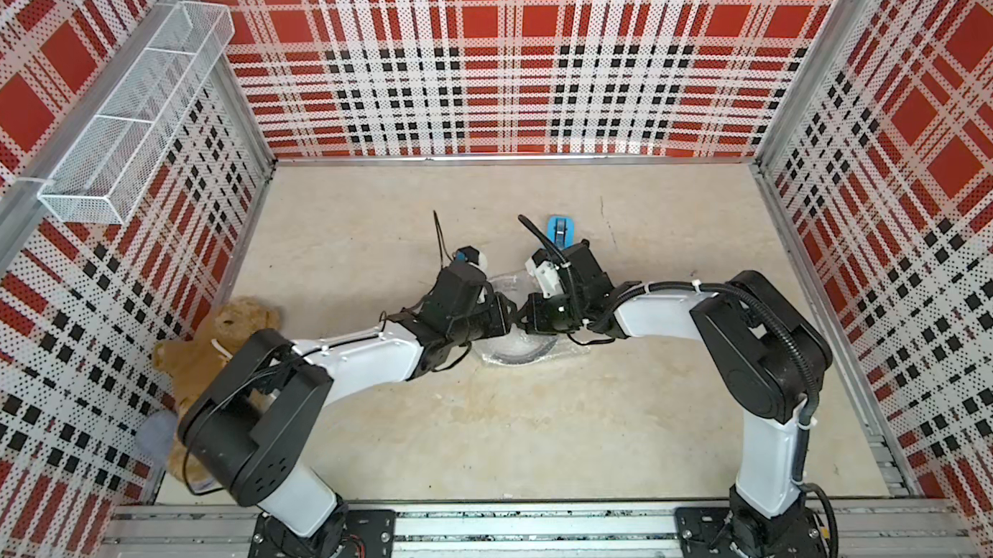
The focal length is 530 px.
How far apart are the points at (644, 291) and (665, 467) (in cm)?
33.0
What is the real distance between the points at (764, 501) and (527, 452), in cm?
34.0
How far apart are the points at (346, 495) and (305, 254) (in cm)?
47.0
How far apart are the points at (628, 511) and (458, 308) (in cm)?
40.4
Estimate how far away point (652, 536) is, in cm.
76.0
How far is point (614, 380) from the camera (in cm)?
90.2
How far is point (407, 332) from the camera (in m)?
0.66
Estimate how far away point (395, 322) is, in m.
0.66
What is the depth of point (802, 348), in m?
0.53
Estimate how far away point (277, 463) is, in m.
0.46
